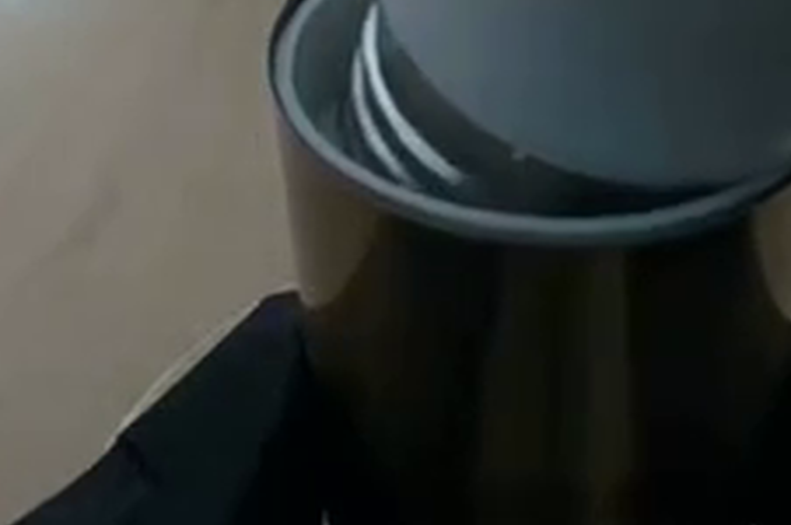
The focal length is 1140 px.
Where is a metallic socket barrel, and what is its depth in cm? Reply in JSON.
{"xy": [547, 351], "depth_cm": 7.2}
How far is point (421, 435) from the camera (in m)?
0.080
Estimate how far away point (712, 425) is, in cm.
8.2
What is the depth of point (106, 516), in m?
0.065
